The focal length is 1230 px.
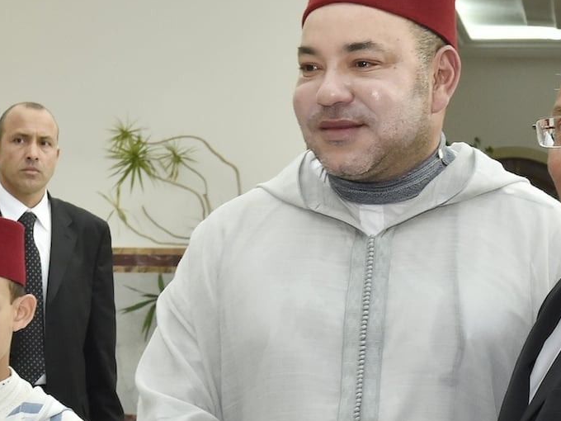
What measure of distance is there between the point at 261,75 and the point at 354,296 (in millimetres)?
6269

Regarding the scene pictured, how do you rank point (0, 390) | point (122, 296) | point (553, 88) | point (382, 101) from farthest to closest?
point (553, 88)
point (122, 296)
point (0, 390)
point (382, 101)

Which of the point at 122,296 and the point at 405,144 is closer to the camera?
the point at 405,144

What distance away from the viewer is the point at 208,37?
8.10m

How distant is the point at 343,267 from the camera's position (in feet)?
6.12

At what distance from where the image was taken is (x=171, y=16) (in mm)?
8144

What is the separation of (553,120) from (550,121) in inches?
0.5

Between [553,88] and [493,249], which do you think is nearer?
[493,249]

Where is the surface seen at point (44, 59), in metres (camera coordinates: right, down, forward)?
(-1.56, -1.00, 8.23)

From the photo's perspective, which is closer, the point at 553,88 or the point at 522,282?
the point at 522,282

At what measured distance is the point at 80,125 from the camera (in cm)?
821

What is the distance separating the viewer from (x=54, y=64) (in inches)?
324

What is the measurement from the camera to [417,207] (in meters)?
1.88

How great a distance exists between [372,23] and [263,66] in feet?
20.6

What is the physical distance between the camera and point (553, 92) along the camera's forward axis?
13838 mm

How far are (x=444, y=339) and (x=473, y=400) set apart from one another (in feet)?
0.33

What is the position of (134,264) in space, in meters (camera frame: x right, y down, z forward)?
(-0.95, 0.35, 8.07)

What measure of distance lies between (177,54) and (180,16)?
10.0 inches

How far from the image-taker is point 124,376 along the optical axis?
8017 mm

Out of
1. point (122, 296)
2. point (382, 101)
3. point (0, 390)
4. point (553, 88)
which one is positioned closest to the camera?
point (382, 101)

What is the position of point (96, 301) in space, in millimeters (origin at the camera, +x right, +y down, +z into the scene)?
(-624, 309, 4204)

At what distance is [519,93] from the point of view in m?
14.5

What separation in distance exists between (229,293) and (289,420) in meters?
0.22
